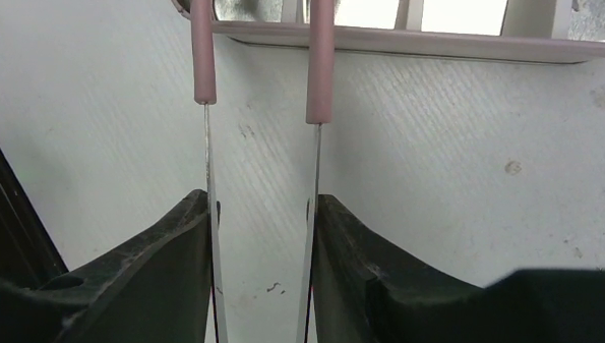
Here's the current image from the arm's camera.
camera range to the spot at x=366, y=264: 8.5 centimeters
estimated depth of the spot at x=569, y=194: 20.7 centimeters
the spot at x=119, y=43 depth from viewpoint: 22.8 centimeters
